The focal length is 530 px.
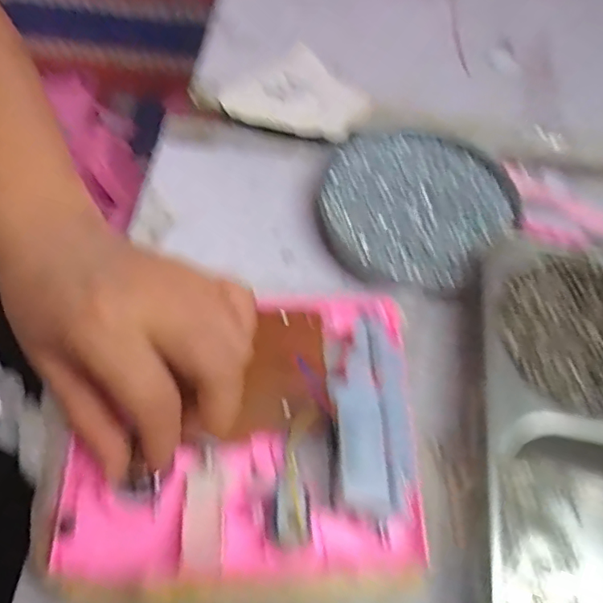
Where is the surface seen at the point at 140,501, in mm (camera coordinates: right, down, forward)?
(-74, 91, 245)

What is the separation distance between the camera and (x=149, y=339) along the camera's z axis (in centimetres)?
21.5

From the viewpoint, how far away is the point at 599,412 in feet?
0.941

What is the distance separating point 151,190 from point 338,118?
5.88 inches

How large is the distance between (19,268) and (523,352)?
0.852 feet

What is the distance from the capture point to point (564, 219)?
15.39 inches

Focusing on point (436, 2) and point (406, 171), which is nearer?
point (406, 171)

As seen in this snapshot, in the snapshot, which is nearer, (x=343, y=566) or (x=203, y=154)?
(x=343, y=566)

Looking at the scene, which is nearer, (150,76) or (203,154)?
(203,154)

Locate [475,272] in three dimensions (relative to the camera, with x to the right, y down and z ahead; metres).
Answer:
(0.114, -0.019, 0.351)

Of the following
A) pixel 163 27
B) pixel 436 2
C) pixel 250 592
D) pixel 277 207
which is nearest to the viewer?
pixel 250 592

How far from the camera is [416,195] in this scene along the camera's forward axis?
1.246 feet

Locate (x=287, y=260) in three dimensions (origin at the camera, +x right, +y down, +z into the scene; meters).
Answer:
(-0.010, -0.028, 0.364)

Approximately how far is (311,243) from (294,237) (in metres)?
0.012

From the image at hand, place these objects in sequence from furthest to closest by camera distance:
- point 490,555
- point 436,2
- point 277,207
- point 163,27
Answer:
point 163,27 > point 436,2 > point 277,207 > point 490,555

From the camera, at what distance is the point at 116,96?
1296mm

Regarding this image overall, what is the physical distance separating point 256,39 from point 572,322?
0.333m

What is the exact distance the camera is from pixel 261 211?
0.374 metres

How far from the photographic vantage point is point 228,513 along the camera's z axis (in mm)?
250

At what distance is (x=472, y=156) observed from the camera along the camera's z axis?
393 millimetres

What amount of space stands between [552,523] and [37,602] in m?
0.262

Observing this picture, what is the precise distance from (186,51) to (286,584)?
118.6cm

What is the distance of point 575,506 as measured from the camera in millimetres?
293
